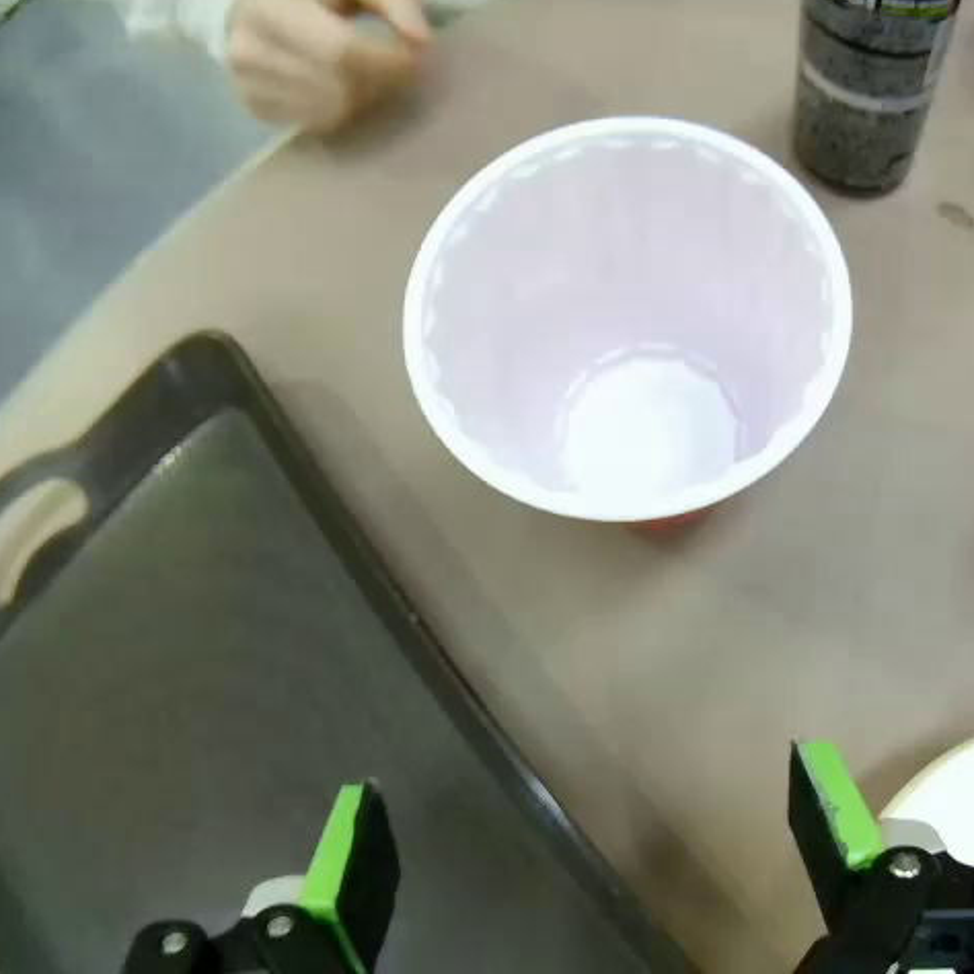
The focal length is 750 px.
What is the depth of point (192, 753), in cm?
25.4
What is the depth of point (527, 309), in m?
0.200
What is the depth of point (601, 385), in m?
0.256
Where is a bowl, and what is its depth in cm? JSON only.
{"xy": [627, 317], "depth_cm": 23.0}
